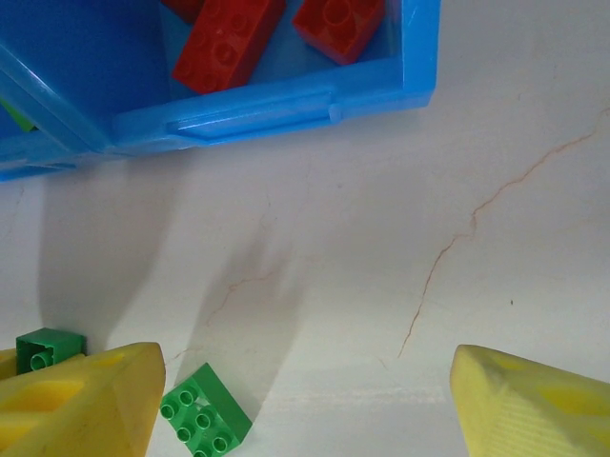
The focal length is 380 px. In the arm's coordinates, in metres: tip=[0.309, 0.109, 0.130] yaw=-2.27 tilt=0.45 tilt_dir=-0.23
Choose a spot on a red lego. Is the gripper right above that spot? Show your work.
Red lego: pixel (339, 28)
Going straight down, the gripper lands at: (352, 277)
Offset right in the image ≈ -0.004 m
Offset up in the image ≈ 0.122 m
Image right, in the arm's axes = (cos(yaw), sin(yaw)) = (cos(-2.27), sin(-2.27)) = (-0.644, -0.765)
Image up, in the arm's axes = (-sin(yaw), cos(yaw)) = (0.765, -0.644)
Move = offset right × image right + offset up × image up = -0.004 × (-0.644, -0.765) + 0.122 × (0.765, -0.644) = (0.096, -0.076) m
Target = tip + move = (0.309, 0.109) + (0.096, -0.076) = (0.405, 0.033) m
Distance to move = √(0.096² + (-0.076)²) = 0.122 m
Lined up (within 0.02 m)? 0.122 ≥ 0.02, so no
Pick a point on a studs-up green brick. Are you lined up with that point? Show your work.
Studs-up green brick: pixel (208, 421)
Going straight down, the gripper lands at: (352, 277)
Offset right in the image ≈ -0.077 m
Offset up in the image ≈ -0.083 m
Image right, in the arm's axes = (cos(yaw), sin(yaw)) = (cos(-2.27), sin(-2.27)) = (-0.644, -0.765)
Image up, in the arm's axes = (-sin(yaw), cos(yaw)) = (0.765, -0.644)
Move = offset right × image right + offset up × image up = -0.077 × (-0.644, -0.765) + (-0.083) × (0.765, -0.644) = (-0.014, 0.112) m
Target = tip + move = (0.309, 0.109) + (-0.014, 0.112) = (0.295, 0.221) m
Distance to move = √((-0.014)² + 0.112²) = 0.113 m
Lined up (within 0.02 m)? 0.113 ≥ 0.02, so no
